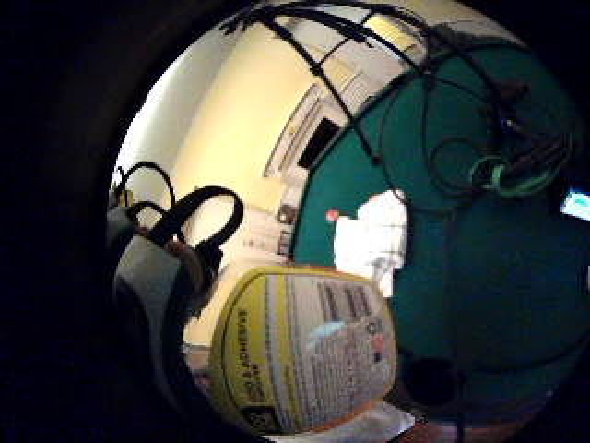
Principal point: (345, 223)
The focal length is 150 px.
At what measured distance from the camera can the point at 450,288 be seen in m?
0.21

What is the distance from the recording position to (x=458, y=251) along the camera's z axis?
226 millimetres

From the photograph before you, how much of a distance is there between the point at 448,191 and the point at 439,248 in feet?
0.41

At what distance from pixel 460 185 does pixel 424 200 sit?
3.71 inches

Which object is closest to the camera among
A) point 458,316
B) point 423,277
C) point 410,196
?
point 458,316

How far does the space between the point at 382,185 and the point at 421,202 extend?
17.2 centimetres

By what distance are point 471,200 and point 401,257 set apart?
18.4cm

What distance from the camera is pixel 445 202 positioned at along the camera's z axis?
27.6 centimetres

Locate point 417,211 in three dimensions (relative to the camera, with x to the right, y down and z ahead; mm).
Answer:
(170, -29, 333)

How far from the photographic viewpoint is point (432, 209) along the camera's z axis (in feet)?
0.99

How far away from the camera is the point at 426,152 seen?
0.35 metres

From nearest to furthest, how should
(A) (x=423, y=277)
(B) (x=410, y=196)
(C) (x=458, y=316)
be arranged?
(C) (x=458, y=316)
(A) (x=423, y=277)
(B) (x=410, y=196)

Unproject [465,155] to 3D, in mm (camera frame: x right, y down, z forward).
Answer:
(269, -152, 246)

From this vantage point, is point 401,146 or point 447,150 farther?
point 401,146

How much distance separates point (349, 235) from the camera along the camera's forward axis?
0.50 m

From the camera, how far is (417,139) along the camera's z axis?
1.291ft

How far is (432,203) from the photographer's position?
306mm

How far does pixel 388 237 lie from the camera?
11.82 inches

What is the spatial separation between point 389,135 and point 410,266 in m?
0.51

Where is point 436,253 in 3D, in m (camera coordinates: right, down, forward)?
(0.180, 0.061, 0.265)

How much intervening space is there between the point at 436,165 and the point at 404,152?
148 mm

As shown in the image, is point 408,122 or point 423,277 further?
point 408,122

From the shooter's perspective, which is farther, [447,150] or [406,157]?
[406,157]
